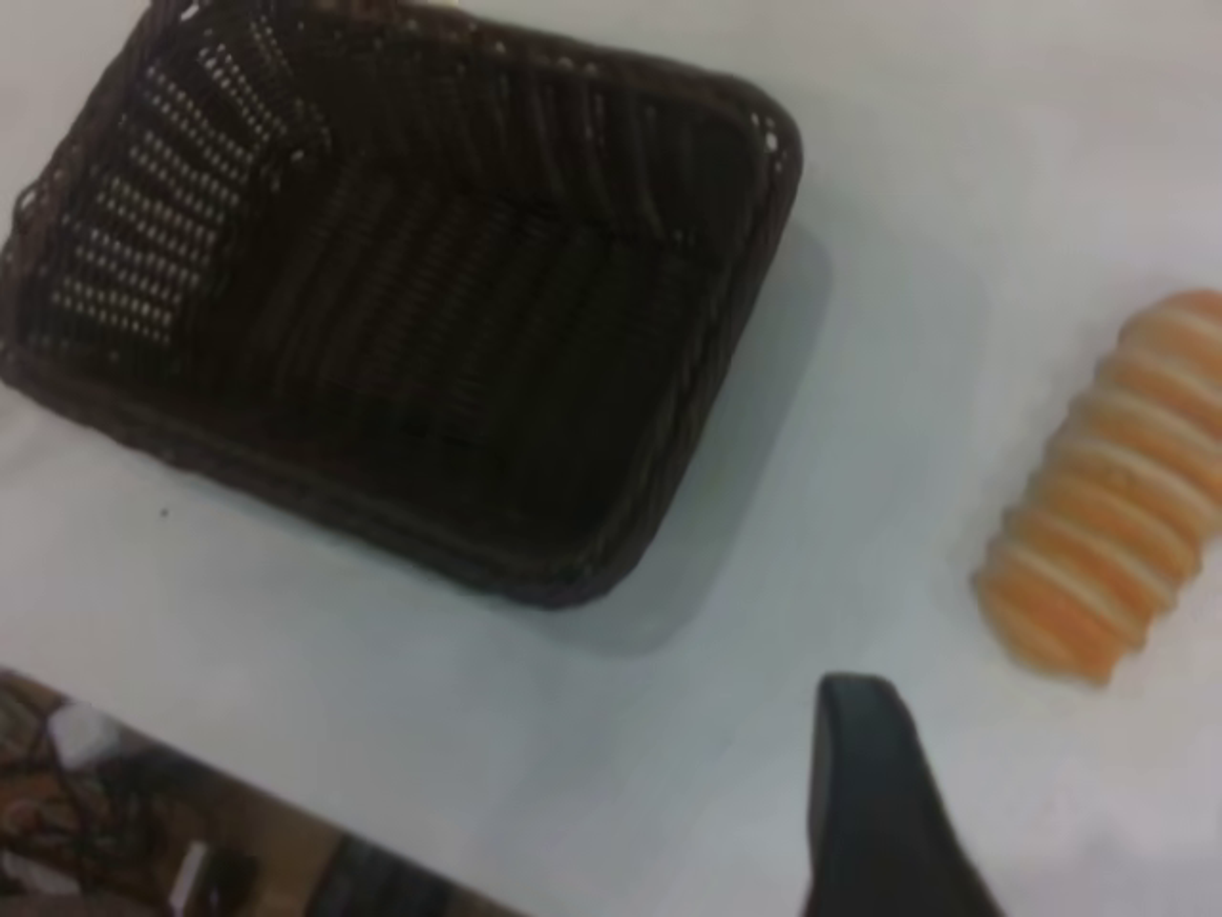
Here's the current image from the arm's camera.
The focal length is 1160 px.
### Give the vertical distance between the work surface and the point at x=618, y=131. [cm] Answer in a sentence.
It's 7.6 cm up.

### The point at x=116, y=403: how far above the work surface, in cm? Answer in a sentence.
Its height is 10.3 cm.

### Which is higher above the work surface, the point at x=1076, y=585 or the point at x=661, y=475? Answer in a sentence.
The point at x=661, y=475 is higher.

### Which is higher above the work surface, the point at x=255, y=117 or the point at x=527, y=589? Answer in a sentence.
It's the point at x=527, y=589.

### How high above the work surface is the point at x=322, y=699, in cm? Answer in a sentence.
Its height is 0.0 cm.

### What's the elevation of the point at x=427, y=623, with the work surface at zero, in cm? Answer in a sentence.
It's 0.0 cm up.

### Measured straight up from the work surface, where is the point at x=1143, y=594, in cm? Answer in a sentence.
It's 3.6 cm up.

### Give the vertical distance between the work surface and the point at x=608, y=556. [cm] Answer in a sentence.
It's 8.9 cm up.

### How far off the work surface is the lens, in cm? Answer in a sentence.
It's 44.9 cm up.

